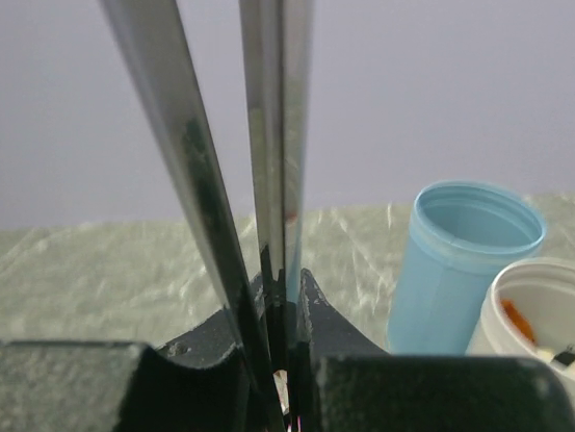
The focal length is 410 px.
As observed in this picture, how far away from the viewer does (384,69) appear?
20.87 inches

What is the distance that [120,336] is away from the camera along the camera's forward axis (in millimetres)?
413

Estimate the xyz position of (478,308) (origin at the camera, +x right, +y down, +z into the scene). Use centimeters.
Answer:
(15.3, 7.4, 31.6)

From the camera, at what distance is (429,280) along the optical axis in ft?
1.067

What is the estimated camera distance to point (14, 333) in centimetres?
41.7

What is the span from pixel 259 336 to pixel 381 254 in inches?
18.28

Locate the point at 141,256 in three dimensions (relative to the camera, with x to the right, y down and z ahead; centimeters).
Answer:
(-18.4, 5.2, 52.0)

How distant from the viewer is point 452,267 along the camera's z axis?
0.305 metres

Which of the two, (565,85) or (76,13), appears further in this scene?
(565,85)

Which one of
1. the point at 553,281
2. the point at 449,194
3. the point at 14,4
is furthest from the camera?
the point at 14,4

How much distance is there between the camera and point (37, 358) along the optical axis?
0.112ft

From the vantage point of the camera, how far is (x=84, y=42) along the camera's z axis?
47.3 centimetres

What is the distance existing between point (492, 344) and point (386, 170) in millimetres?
395

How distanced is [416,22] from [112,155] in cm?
42.4

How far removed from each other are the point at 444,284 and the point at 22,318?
42.5 cm

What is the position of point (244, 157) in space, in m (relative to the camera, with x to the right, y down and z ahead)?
(-0.059, -0.081, 0.572)

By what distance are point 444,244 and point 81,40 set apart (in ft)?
1.470

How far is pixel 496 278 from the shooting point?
267mm

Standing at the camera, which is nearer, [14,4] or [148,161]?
[14,4]

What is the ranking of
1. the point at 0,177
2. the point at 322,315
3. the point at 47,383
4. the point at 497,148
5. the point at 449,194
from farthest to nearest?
the point at 497,148
the point at 0,177
the point at 449,194
the point at 322,315
the point at 47,383

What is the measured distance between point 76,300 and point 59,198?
175 millimetres

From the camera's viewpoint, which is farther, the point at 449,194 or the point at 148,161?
the point at 148,161

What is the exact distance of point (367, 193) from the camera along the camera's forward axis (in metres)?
0.626
